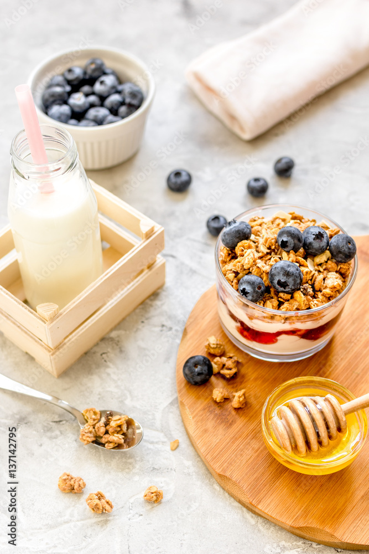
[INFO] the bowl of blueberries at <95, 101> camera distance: 625 mm.
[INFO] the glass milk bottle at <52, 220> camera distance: 478 mm.
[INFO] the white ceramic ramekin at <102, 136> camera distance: 606 mm.
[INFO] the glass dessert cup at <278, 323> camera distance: 481 mm.
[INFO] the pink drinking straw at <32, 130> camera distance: 458 mm.
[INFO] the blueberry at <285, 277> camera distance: 476 mm.
